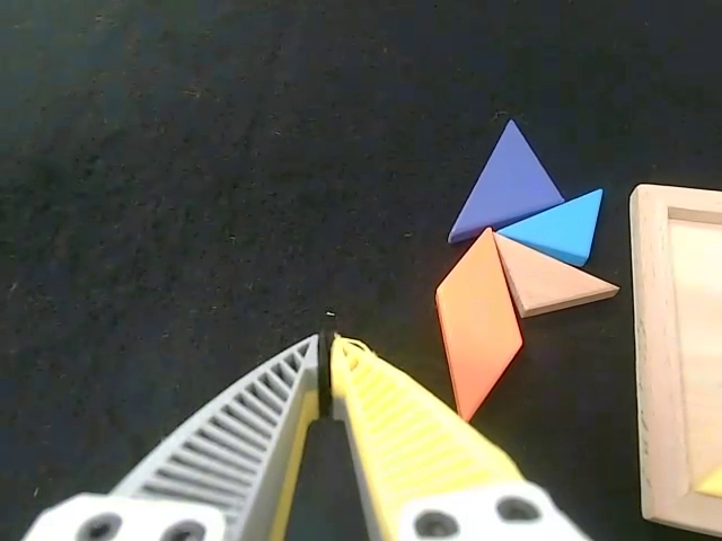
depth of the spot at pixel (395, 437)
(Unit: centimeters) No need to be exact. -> roughly 9 cm
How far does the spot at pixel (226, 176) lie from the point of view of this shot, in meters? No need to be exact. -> roughly 0.23 m
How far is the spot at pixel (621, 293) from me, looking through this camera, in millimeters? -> roughly 182 mm
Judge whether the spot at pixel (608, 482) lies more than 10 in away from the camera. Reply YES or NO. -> NO
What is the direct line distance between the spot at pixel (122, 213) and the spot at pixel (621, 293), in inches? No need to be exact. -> roughly 8 in
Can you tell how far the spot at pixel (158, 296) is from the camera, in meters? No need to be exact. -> roughly 0.20 m
